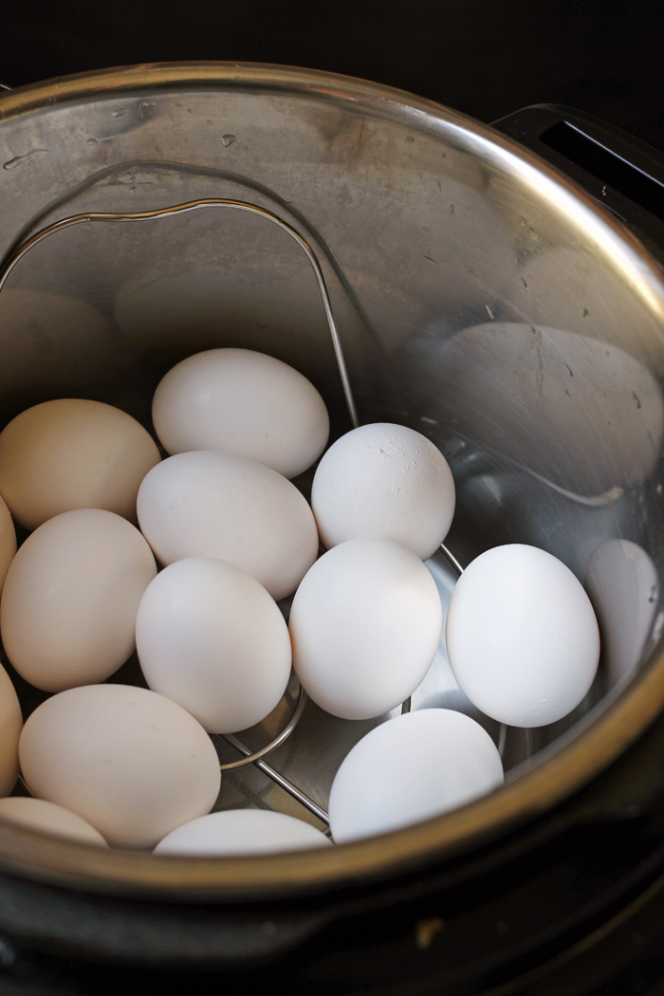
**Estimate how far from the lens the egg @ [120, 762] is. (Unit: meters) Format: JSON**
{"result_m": 0.277}

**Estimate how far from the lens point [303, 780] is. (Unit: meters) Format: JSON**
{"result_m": 0.341}

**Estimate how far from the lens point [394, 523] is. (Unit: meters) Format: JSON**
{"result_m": 0.344}

